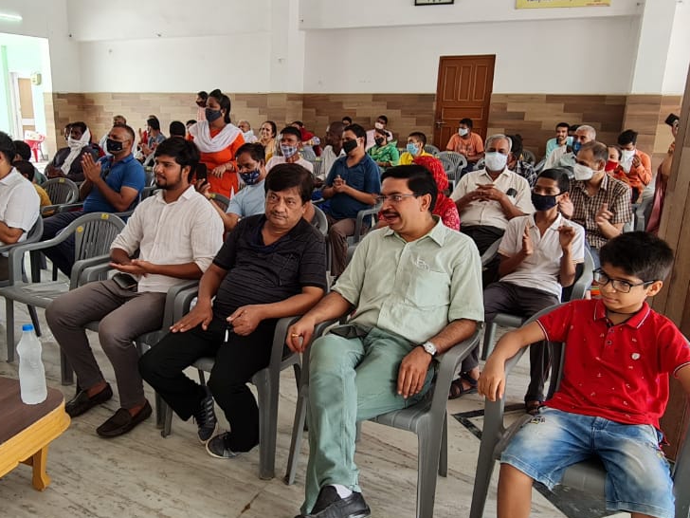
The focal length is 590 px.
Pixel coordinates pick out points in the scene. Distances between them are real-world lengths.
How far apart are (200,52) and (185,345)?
32.7 feet

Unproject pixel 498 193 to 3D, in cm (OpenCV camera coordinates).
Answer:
(94, -41, 382)

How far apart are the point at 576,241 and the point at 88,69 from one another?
1207 centimetres

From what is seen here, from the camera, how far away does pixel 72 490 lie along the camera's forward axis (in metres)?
2.07

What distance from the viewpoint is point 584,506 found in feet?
7.18

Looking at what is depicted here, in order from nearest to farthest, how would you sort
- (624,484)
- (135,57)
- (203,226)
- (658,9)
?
(624,484) → (203,226) → (658,9) → (135,57)

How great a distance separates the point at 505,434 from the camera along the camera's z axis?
72.9 inches

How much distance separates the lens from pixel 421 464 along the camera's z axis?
6.06 feet

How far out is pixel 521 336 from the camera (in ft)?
6.15

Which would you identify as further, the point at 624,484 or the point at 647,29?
the point at 647,29

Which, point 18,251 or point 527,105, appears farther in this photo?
point 527,105

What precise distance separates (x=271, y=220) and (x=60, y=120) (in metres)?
11.5

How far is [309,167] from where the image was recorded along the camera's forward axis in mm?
5029

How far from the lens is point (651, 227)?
12.2ft

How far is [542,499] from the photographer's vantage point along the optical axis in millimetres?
2206

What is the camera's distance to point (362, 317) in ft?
7.36

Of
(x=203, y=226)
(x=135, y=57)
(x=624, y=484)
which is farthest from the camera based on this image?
(x=135, y=57)

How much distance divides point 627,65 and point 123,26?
8.91 m

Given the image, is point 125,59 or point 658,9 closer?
point 658,9

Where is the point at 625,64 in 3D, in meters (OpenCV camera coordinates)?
(3.91, -2.75, 8.82)

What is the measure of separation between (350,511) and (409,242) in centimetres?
95

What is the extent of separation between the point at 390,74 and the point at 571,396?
9001mm

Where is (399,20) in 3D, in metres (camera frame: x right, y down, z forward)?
(0.84, -3.82, 9.60)
